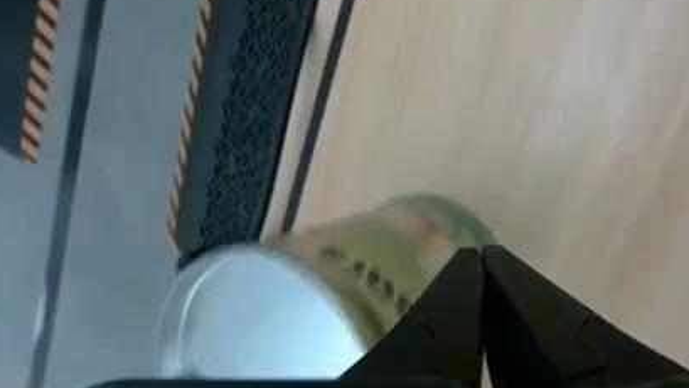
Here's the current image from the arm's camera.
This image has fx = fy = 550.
The point at <516, 306> lies at roughly 7.5 cm from the camera.
The range from the camera to the point at <302, 177> is 26.5 cm.
From the viewpoint of this photo, the point at <187, 78> is 154.7 cm away.
The estimated depth of the point at <105, 132> from the camera is 175.0 cm.
Comparing the point at <440, 211> and the point at <120, 326>, the more distant object is the point at <120, 326>.
The z-distance from the camera to the point at <573, 240> is 18.6 cm.
In the real scene, the point at <516, 306> and the point at <302, 177> are separated by 19.7 cm, point to point.
